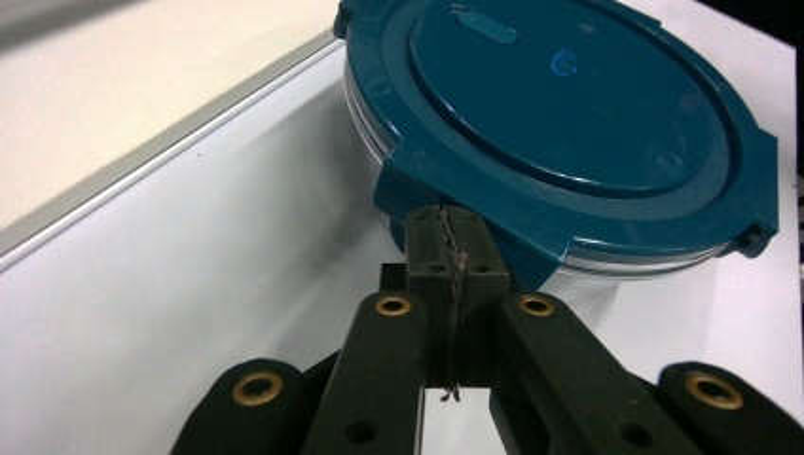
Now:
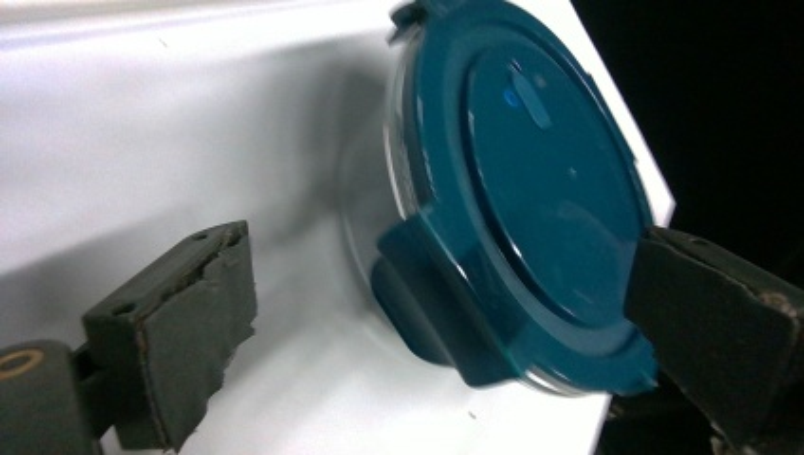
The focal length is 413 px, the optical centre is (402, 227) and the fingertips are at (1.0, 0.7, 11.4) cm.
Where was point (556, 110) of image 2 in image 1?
[521, 21]
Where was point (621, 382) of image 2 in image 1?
[731, 232]
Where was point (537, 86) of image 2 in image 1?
[491, 12]
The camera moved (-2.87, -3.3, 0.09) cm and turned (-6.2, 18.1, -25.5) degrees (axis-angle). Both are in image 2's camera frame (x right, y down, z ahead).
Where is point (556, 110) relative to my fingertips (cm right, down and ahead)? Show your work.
Match in image 1: (521, 21)
Lens distortion: small
Corrected for the turn = (521, 21) rotated by (6.2, -18.1, 25.5) degrees = (478, 24)
Shift in y = 24 - 110 = -86 px
Pixels from centre = 24 - 227 = -203 px
Depth = (focal length × move down - pixels from centre × move ahead) / shift = (413 × (-3.3) - (-203) × 0.09) / (-86) = (-1362.9 - (-18.27)) / (-86) = -1344.63 / (-86) = 15.6 cm
Right of the camera = (x - centre x) × depth / focal length = (556 - 402) × 15.6 / 413 = 5.8 cm
Down from the camera = (y - centre y) × depth / focal length = (110 - 227) × 15.6 / 413 = -4.4 cm
From the fingertips = (right, down, depth) - fingertips = (5.8, -4.4, 15.6) - (1.0, 0.7, 11.4) = (4.8, -5.1, 4.2) cm
Would the fingertips close on that exact spot? no
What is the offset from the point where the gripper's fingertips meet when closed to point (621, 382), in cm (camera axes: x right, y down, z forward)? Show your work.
Match in image 1: (731, 232)
Lens distortion: small
Corrected for the turn = (731, 232) rotated by (6.2, -18.1, 25.5) degrees = (539, 283)
Shift in y = 283 - 382 = -99 px
Pixels from centre = 283 - 227 = 56 px
Depth = (focal length × move down - pixels from centre × move ahead) / shift = (413 × (-3.3) - 56 × 0.09) / (-99) = (-1362.9 - 5.04) / (-99) = -1367.94 / (-99) = 13.8 cm
Right of the camera = (x - centre x) × depth / focal length = (621 - 402) × 13.8 / 413 = 7.3 cm
Down from the camera = (y - centre y) × depth / focal length = (382 - 227) × 13.8 / 413 = 5.2 cm
From the fingertips = (right, down, depth) - fingertips = (7.3, 5.2, 13.8) - (1.0, 0.7, 11.4) = (6.3, 4.5, 2.4) cm
Would the fingertips close on that exact spot? no
